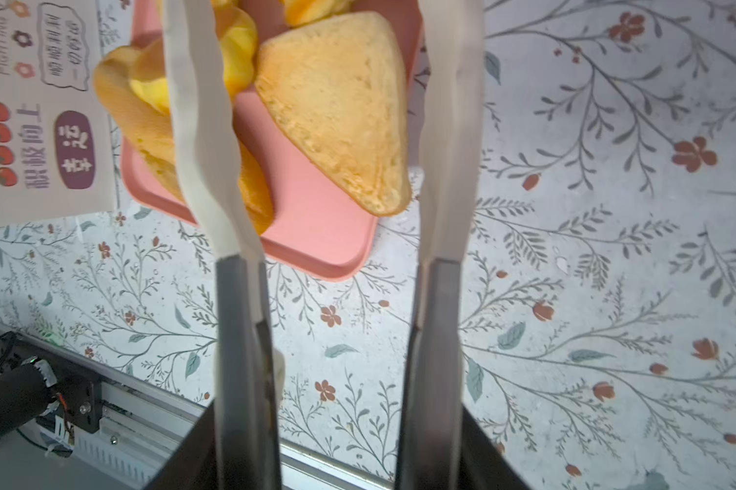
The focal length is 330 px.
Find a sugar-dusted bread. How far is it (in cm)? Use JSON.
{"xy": [328, 69], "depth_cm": 20.4}
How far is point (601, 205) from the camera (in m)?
0.199
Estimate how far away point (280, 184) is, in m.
0.276
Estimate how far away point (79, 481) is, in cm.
42.9
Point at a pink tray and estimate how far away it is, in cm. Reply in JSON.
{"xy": [318, 236], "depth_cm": 26.7}
